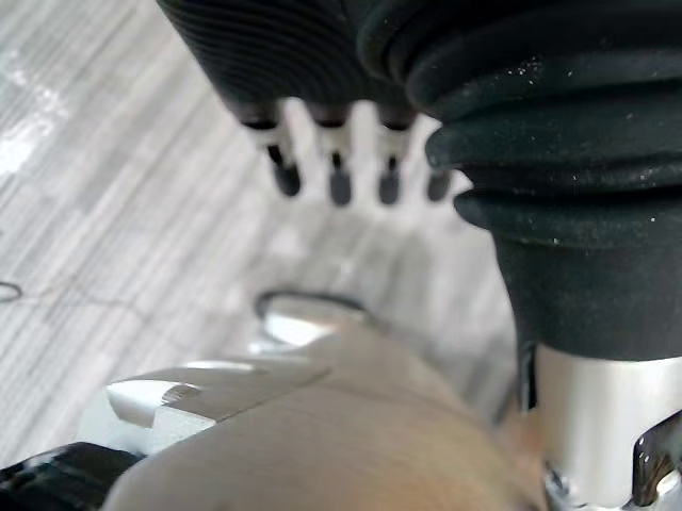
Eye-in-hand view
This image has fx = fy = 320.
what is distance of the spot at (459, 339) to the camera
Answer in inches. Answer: Around 23.2 in.
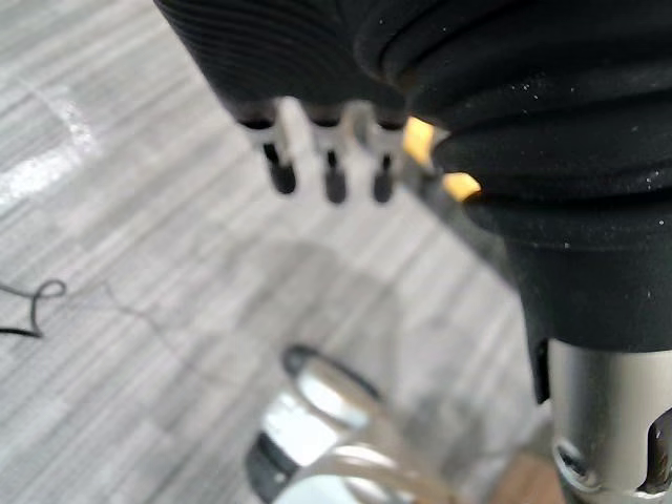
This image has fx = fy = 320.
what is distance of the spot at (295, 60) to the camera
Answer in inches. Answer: Around 2.9 in.
